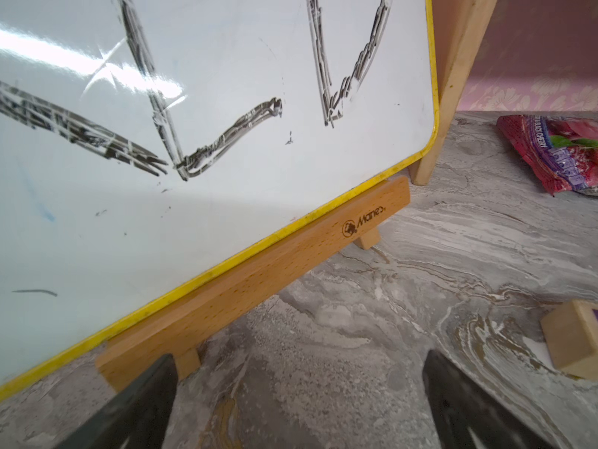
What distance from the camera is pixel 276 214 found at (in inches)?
5.92

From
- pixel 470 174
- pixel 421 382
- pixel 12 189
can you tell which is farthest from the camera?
pixel 470 174

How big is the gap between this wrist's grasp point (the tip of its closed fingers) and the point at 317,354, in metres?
0.069

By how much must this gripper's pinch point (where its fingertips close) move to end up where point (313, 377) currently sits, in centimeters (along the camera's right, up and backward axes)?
(0.7, -3.6, -5.5)

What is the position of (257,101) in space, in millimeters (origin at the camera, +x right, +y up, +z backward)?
(-22, 61, -132)

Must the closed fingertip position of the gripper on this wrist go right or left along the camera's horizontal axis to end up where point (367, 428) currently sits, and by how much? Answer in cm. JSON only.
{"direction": "right", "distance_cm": 3.5}

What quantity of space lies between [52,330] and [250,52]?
150 mm

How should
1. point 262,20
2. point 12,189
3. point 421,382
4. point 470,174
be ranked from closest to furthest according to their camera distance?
1. point 12,189
2. point 262,20
3. point 421,382
4. point 470,174

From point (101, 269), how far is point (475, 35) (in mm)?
257

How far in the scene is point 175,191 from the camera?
12.2cm

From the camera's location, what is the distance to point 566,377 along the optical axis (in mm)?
144

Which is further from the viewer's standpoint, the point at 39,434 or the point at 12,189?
the point at 39,434

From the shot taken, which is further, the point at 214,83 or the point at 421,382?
the point at 421,382

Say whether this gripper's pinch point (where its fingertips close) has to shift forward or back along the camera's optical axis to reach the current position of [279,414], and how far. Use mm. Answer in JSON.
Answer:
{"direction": "forward", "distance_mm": 44}

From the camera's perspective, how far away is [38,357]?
0.109 meters

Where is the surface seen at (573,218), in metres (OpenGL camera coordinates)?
(0.242, 0.005, -0.219)

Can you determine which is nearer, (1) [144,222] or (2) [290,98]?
(1) [144,222]

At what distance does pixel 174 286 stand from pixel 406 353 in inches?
5.55

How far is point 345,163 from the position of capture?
6.62 inches

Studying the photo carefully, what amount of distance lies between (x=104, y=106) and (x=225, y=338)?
137mm

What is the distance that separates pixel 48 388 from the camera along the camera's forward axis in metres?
0.154

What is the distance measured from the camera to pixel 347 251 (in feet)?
0.687

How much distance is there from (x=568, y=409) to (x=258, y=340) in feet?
0.575

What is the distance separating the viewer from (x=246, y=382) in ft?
0.497

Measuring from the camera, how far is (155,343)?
0.112m

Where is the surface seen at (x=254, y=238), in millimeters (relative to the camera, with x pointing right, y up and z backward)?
(-26, -8, -146)

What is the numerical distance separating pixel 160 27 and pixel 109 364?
13.4 centimetres
